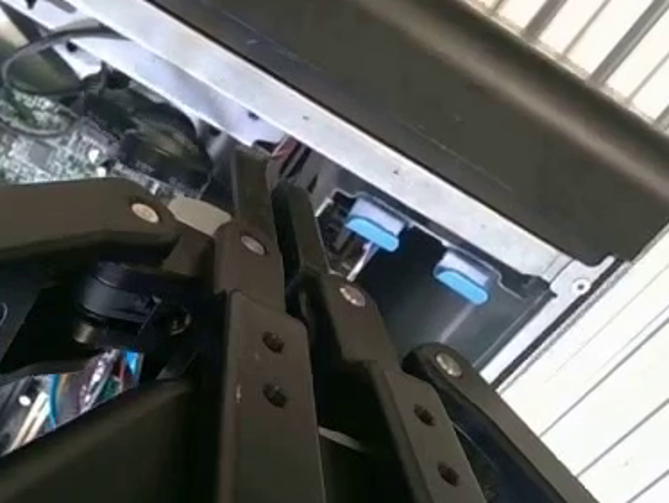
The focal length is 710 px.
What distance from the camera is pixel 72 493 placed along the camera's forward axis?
0.218 ft

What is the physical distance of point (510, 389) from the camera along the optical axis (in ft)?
1.416

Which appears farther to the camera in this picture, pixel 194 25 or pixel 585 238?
pixel 585 238

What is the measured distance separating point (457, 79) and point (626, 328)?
0.897ft

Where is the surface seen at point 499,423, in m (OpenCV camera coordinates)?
(0.025, 0.026, 0.114)

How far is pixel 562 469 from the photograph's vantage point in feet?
0.358

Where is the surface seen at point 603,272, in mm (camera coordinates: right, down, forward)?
(72, 6, 203)

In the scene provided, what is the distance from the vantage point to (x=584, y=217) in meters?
0.195

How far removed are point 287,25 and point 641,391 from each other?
342mm

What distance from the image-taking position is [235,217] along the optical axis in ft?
0.451

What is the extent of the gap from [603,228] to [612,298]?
21.9 centimetres

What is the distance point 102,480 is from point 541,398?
1.295 ft

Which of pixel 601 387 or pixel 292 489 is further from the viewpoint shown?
pixel 601 387

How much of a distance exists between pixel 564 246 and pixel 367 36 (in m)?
0.078

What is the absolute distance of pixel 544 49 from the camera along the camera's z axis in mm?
331

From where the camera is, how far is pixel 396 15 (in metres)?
0.174

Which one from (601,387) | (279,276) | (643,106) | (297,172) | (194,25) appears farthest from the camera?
(601,387)

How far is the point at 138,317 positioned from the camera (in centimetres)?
11.5

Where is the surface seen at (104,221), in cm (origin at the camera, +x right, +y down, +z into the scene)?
(-3.5, -0.5, 10.5)

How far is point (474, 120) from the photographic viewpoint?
18.4 cm

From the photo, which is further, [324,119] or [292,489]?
[324,119]

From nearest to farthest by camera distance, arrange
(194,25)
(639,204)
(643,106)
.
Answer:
1. (194,25)
2. (639,204)
3. (643,106)

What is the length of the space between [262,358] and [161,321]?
0.031 meters
